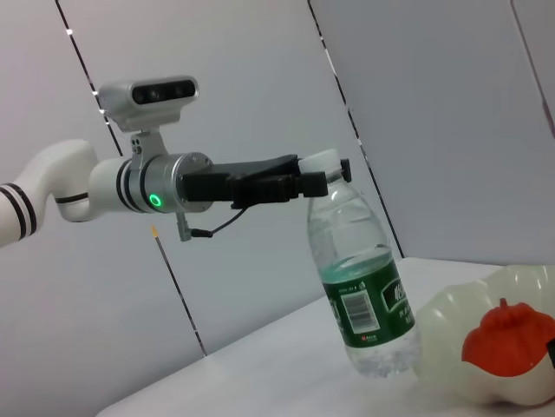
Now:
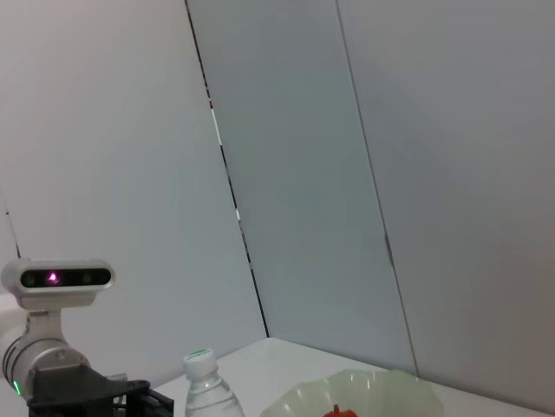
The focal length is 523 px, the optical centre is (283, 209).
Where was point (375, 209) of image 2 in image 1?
[526, 70]
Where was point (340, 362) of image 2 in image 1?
[494, 271]
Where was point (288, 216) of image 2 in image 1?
[412, 112]
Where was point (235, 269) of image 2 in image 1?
[357, 187]
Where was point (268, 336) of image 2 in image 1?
[403, 257]
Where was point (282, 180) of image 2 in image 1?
[400, 69]
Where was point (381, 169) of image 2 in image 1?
[531, 13]
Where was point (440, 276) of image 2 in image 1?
out of view
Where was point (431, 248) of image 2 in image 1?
out of view
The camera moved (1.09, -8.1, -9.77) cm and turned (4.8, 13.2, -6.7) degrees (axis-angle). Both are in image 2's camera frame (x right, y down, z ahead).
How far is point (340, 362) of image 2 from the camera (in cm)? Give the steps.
Same point in image 1: (494, 271)
Lens distortion: small
With the camera's turn undone = (494, 271) rotated by (-4.8, -13.2, 6.7) degrees = (355, 327)
Parallax in y = 327 - 362 = -35 px
Pixels from centre = 327 - 209 = 118 px
Depth = (focal length * move down - pixels from centre * move ahead) / parallax = (523 * (-8.1) - 118 * (-9.77)) / (-35) = (-4236.3 - (-1152.86)) / (-35) = -3083.44 / (-35) = 88.1 cm
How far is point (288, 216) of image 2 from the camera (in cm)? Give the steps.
Same point in image 1: (412, 112)
Lens distortion: small
With the camera's turn undone = (412, 112) rotated by (-4.8, -13.2, 6.7) degrees = (296, 167)
Parallax in y = 167 - 216 = -49 px
Pixels from centre = 167 - 209 = -42 px
Depth = (focal length * move down - pixels from centre * move ahead) / parallax = (523 * (-8.1) - (-42) * (-9.77)) / (-49) = (-4236.3 - 410.34) / (-49) = -4646.64 / (-49) = 94.8 cm
